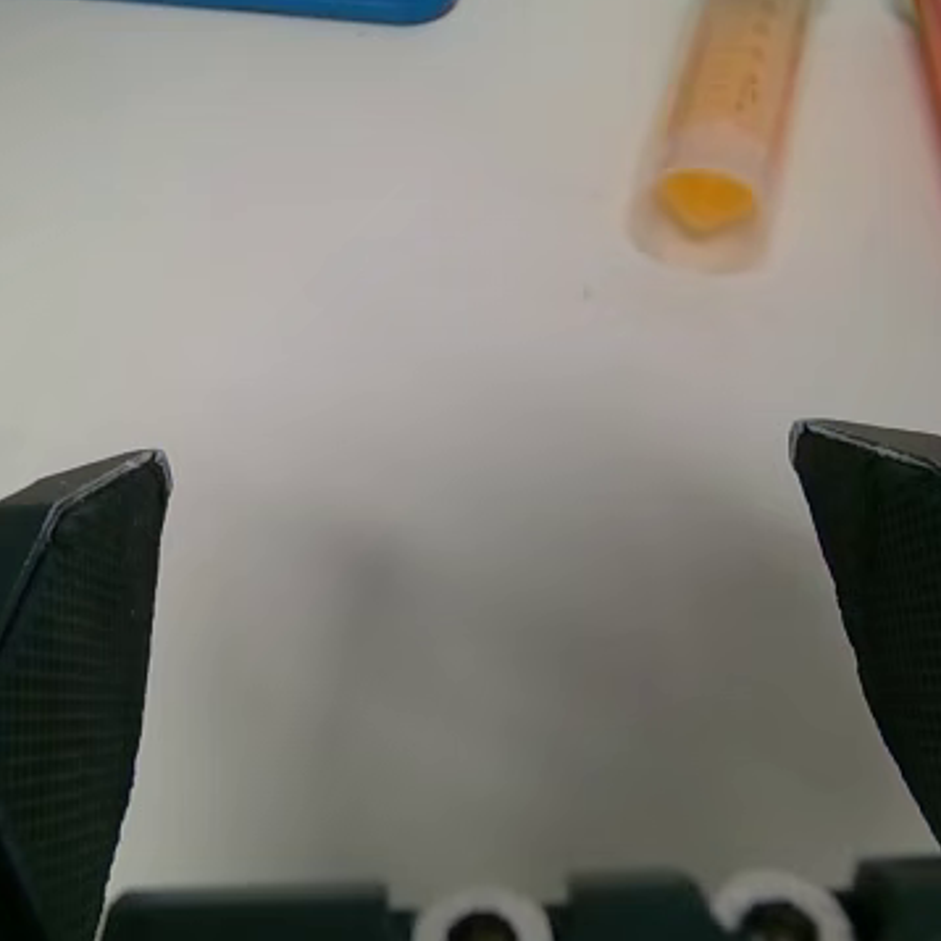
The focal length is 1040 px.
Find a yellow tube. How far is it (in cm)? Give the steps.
Pixel: (732, 80)
Endpoints: (684, 58), (796, 86)
Span in pixels = √((796 - 684)² + (86 - 58)²) = 115 px
Physical span ≈ 2.5 cm
Distance = focal length × physical span / span in pixels = 1040 × 2.5 / 115 = 22.6 cm
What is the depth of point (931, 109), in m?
0.24
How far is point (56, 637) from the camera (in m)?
0.07
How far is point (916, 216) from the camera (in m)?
0.22
